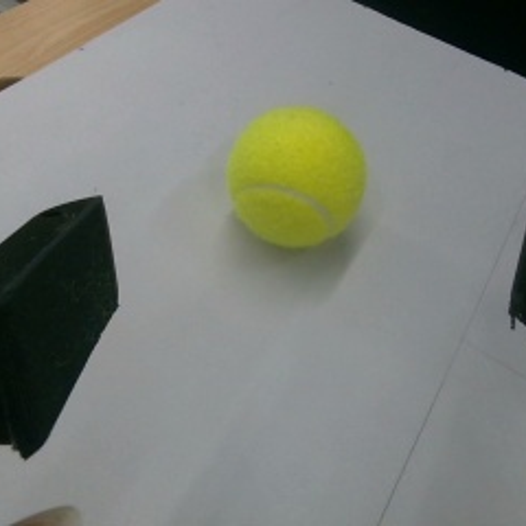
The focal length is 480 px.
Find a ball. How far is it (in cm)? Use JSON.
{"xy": [296, 178], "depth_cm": 20.1}
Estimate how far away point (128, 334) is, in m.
0.209
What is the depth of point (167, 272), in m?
0.229
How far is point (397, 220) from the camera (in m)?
0.269
